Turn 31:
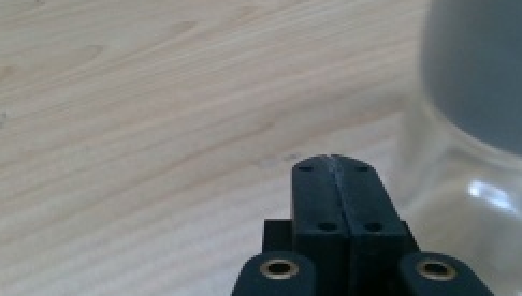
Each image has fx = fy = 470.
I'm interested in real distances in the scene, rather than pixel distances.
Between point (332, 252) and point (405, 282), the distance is 0.016 meters.
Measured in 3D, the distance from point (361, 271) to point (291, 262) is 0.015 meters.
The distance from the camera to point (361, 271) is 0.081 meters.
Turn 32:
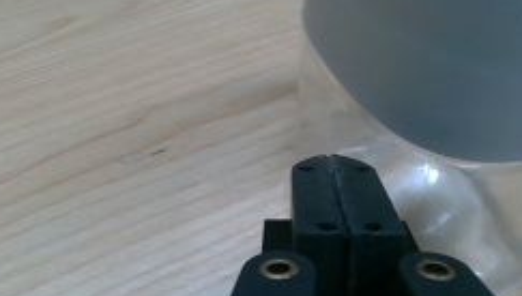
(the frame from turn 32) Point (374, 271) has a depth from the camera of 0.082 meters.
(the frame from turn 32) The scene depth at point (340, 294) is 0.084 meters.
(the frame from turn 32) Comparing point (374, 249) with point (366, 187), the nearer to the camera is point (374, 249).
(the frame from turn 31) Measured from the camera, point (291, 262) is 0.075 meters away.
